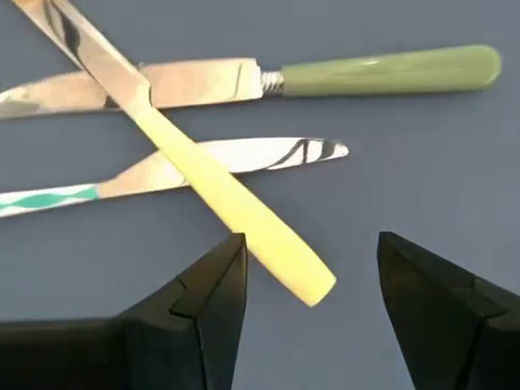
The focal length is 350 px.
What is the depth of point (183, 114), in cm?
16.0
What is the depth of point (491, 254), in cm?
18.1
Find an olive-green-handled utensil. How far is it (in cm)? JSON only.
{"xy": [223, 80], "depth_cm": 15.9}
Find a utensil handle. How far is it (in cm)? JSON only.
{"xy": [462, 68], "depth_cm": 16.5}
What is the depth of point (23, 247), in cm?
15.7
